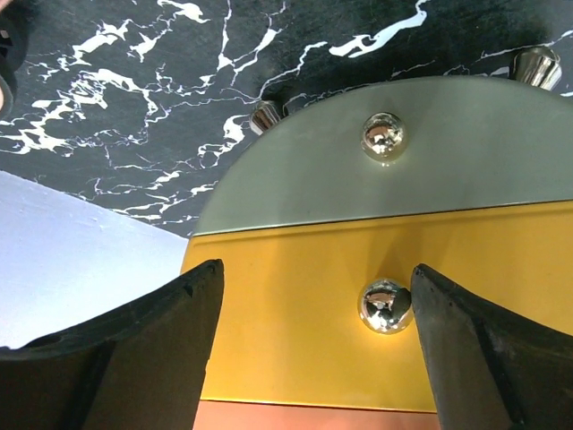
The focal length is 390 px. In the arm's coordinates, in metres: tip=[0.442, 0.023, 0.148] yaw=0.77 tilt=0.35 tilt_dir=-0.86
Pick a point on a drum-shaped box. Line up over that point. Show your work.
Drum-shaped box: pixel (486, 260)
Spot straight below the gripper: (322, 22)
Offset right in the picture ≈ 0.068 m
Offset up in the picture ≈ -0.003 m
Picture right, in the arm's axes = (cos(yaw), sin(yaw)) = (cos(0.77), sin(0.77)) = (0.718, 0.696)
Picture up, in the arm's axes = (-sin(yaw), cos(yaw)) = (-0.696, 0.718)
Move = offset right * picture right + offset up * picture up = 0.068 * (0.718, 0.696) + (-0.003) * (-0.696, 0.718) = (0.051, 0.045) m
Target = tip + move = (0.442, 0.023) + (0.051, 0.045) = (0.493, 0.068) m
Length of the move = sqrt(0.051^2 + 0.045^2) = 0.068 m
Lined up before the move (within 0.02 m)? 0.068 >= 0.02, so no
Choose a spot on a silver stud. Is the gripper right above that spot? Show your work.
Silver stud: pixel (385, 305)
Spot straight below the gripper: (322, 22)
Offset right in the picture ≈ 0.028 m
Offset up in the picture ≈ -0.006 m
Picture right, in the arm's axes = (cos(yaw), sin(yaw)) = (cos(0.77), sin(0.77)) = (0.718, 0.696)
Picture up, in the arm's axes = (-sin(yaw), cos(yaw)) = (-0.696, 0.718)
Move = offset right * picture right + offset up * picture up = 0.028 * (0.718, 0.696) + (-0.006) * (-0.696, 0.718) = (0.024, 0.015) m
Target = tip + move = (0.442, 0.023) + (0.024, 0.015) = (0.466, 0.038) m
Length of the move = sqrt(0.024^2 + 0.015^2) = 0.028 m
Lined up (within 0.02 m)? 0.028 >= 0.02, so no
